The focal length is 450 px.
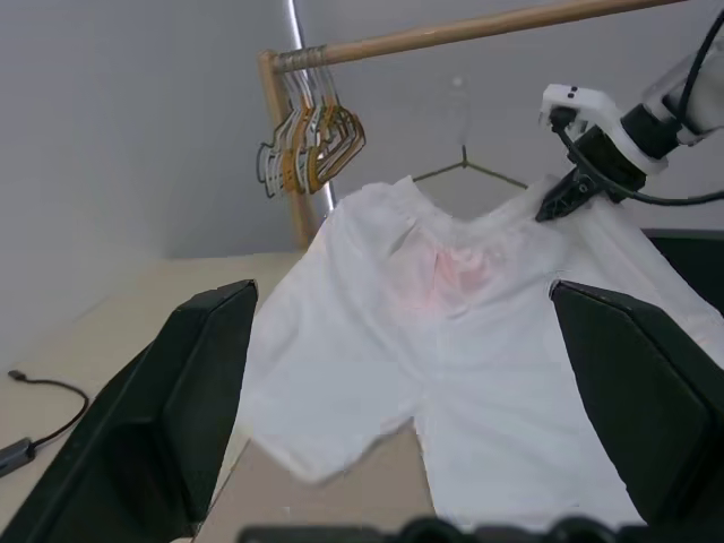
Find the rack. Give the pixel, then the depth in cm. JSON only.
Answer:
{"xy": [453, 33], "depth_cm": 57.5}

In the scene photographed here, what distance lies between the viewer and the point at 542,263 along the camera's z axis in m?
0.42

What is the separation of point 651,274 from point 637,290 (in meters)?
0.02

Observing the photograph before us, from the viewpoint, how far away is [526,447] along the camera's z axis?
0.33 m

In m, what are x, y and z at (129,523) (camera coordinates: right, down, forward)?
(-0.032, 0.035, 0.061)

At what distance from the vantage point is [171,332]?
0.07 m

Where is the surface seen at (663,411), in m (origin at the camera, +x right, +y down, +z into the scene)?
(0.046, 0.021, 0.068)

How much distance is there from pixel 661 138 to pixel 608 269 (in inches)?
4.47

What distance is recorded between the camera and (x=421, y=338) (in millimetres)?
429

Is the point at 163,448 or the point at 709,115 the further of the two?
the point at 709,115

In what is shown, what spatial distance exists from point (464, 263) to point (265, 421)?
0.779ft

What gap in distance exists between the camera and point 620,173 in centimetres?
36.1

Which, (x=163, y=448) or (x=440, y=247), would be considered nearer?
(x=163, y=448)

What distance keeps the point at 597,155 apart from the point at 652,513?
354mm

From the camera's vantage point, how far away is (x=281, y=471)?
34.5 cm

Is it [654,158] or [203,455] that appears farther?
[654,158]

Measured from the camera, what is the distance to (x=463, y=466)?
0.32 m

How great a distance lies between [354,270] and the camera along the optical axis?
17.89 inches
